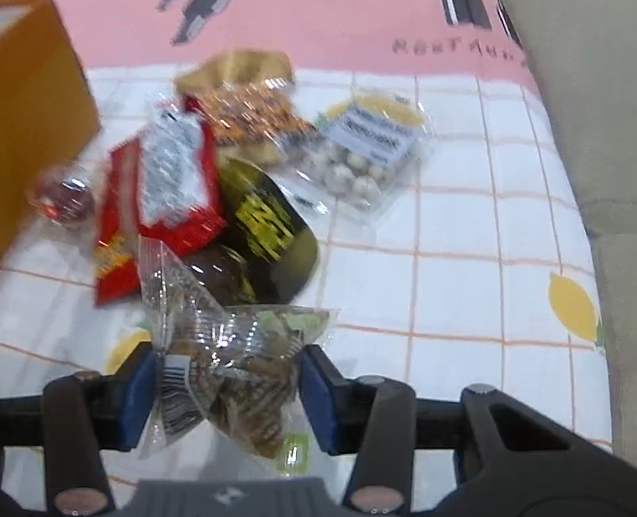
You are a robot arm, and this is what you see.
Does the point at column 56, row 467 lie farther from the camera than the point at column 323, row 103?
No
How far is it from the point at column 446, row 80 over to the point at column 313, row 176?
Roughly 14.8 cm
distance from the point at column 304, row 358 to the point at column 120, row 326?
Roughly 15.5 cm
